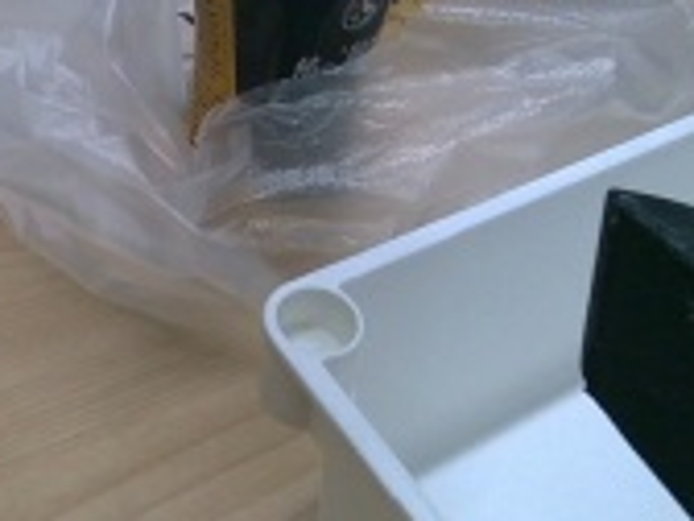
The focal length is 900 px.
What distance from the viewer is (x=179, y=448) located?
24.1 centimetres

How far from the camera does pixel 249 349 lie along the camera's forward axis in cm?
26.6

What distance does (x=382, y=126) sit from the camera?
7.86 inches

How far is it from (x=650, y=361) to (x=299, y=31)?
139 millimetres

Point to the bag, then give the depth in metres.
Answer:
(563,6), 0.220 metres

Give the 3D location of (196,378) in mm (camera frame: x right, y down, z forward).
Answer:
(-44, 34, 256)

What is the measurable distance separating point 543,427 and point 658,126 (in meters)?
0.087

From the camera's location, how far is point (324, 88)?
205mm

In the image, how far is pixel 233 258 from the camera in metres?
0.180

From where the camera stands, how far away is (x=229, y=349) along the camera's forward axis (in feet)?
0.869

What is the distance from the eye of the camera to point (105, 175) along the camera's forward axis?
0.607 feet

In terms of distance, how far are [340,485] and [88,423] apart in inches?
3.44

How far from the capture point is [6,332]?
254 mm

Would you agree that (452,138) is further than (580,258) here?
No

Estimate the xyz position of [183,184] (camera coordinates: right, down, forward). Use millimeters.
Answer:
(-36, -17, 193)

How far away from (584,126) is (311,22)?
0.066 m

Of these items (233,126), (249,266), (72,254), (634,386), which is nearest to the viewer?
(634,386)
